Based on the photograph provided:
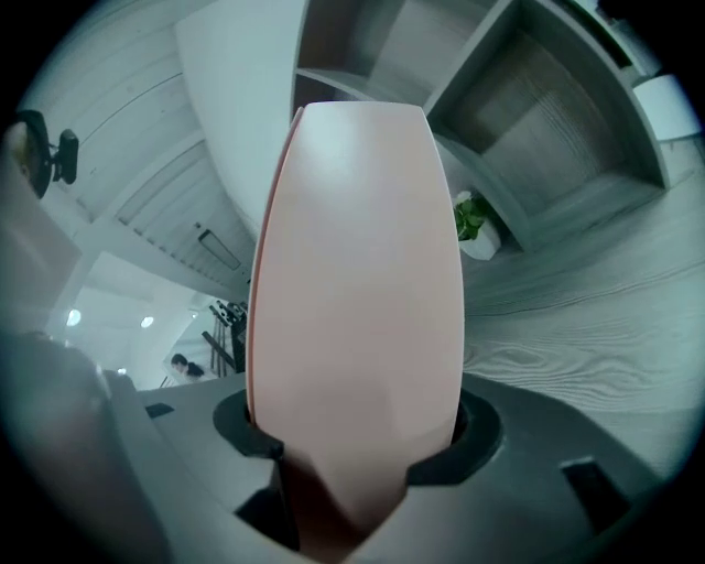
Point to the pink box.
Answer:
(358, 263)

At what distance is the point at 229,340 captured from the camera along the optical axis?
4.356 metres

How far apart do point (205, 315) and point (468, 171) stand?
6.941 metres

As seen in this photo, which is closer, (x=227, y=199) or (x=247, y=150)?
(x=247, y=150)

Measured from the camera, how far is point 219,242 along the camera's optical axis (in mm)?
1839

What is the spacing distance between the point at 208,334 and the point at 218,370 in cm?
148.4

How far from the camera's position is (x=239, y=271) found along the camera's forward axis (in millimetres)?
3323

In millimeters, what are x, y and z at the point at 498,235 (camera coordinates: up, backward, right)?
(94, -266, 292)

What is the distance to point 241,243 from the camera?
2.770 metres

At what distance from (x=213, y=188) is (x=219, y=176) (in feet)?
0.667

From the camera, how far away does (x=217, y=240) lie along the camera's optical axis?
1.783 meters

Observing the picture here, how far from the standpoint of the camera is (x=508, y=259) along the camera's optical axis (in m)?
0.250

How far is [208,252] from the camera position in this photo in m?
2.157

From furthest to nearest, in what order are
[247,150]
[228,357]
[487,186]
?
[228,357]
[247,150]
[487,186]

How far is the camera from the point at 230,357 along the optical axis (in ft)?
12.111

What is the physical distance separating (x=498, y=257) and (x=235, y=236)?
3277 millimetres

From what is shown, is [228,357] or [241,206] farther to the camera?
[228,357]

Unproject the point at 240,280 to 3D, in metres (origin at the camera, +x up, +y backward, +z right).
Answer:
(0.037, -3.624, -2.745)
